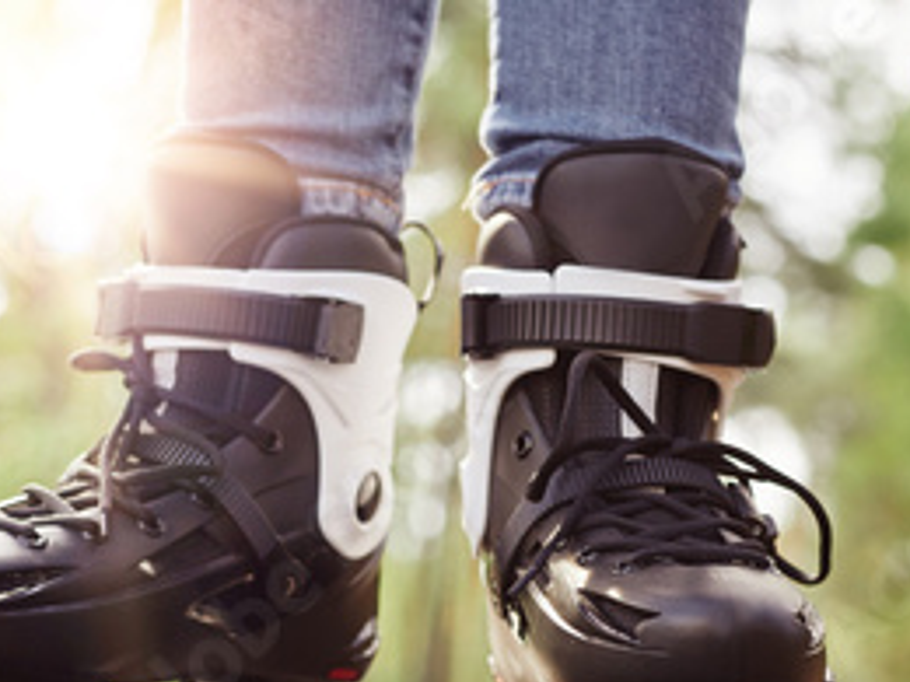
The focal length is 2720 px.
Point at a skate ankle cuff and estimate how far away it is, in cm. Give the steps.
Position in the image: (302, 354)
Opposite edges: (138, 267), (390, 445)
Span in the image = √((390 − 138)² + (445 − 267)²) = 309 px
Real span ≈ 13.0 cm
Distance from the camera = focal length × real span ÷ span in the image = 2720 × 13.0 ÷ 309 = 114.4 cm
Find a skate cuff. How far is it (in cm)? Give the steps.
Position in the image: (617, 327)
Opposite edges: (460, 320), (775, 337)
Span in the image = √((775 − 460)² + (337 − 320)²) = 315 px
Real span ≈ 12.7 cm
Distance from the camera = focal length × real span ÷ span in the image = 2720 × 12.7 ÷ 315 = 109.7 cm
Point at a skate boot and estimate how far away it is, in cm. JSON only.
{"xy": [631, 543], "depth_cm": 103.2}
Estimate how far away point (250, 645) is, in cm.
111.7
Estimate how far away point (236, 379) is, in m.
1.141
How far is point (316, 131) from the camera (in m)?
1.158
